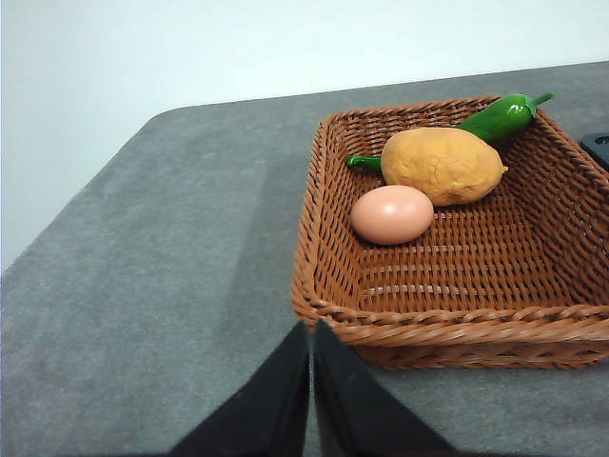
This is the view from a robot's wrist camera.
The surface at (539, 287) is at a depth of 0.27 m.
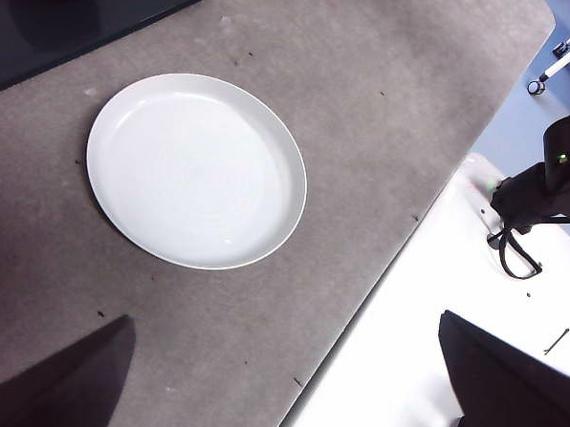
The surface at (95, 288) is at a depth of 0.32 m.
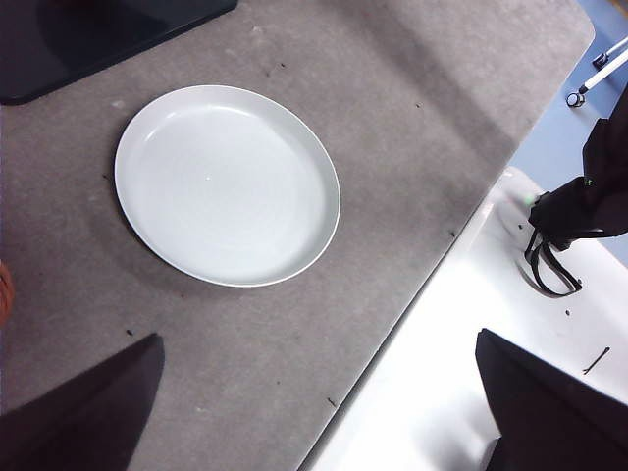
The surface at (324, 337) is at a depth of 0.37 m.
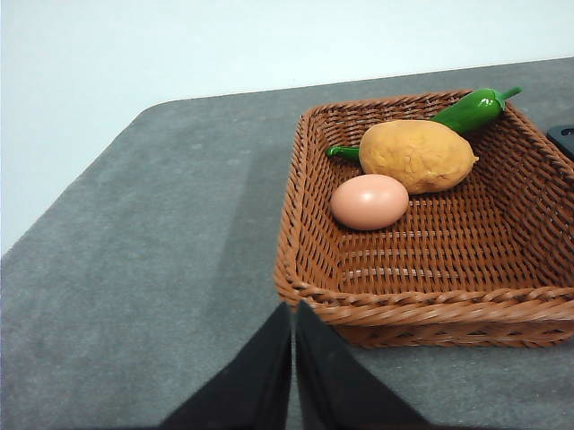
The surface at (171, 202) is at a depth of 0.42 m.
